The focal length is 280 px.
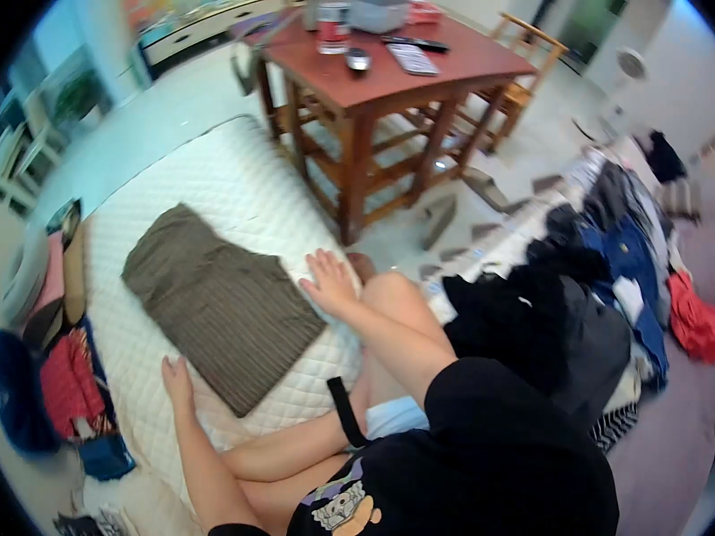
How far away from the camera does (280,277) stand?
20.89 inches

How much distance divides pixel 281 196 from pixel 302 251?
5.96 inches

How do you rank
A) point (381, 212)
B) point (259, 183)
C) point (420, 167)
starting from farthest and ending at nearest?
point (381, 212), point (420, 167), point (259, 183)

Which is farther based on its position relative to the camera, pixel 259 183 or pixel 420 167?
pixel 420 167

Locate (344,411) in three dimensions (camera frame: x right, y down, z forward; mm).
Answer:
(-29, 285, 494)

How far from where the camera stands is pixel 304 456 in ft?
1.375

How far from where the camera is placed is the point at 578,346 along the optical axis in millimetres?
397

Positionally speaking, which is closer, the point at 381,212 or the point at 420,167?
the point at 420,167

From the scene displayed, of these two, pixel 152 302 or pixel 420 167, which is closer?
pixel 152 302

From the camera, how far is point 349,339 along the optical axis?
1.748 feet

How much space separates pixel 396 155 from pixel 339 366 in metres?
1.016

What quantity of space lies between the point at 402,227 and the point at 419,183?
18.8 centimetres

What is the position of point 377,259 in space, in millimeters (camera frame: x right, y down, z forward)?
(79, -32, 1061)

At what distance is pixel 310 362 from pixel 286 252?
0.231 meters

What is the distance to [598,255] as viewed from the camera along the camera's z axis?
1.719 ft

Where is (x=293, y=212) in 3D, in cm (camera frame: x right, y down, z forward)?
(-14.8, -12.8, 61.0)

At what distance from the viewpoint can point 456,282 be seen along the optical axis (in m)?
0.584

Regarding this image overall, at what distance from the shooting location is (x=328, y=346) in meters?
0.519

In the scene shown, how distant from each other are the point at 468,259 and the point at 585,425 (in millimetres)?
492

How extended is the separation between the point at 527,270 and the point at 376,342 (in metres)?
0.394

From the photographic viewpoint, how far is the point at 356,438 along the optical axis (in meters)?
0.464

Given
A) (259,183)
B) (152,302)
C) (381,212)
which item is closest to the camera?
(152,302)

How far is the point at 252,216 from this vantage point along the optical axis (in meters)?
0.583
